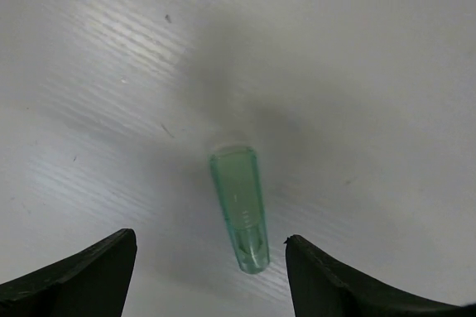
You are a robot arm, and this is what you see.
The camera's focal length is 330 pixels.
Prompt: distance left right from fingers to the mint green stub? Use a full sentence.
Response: The lateral move that lines the hand up with the mint green stub is 17 millimeters to the right.

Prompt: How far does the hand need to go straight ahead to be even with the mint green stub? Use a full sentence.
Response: The forward offset of the mint green stub from the gripper's fingertips along the tool axis is 41 millimeters.

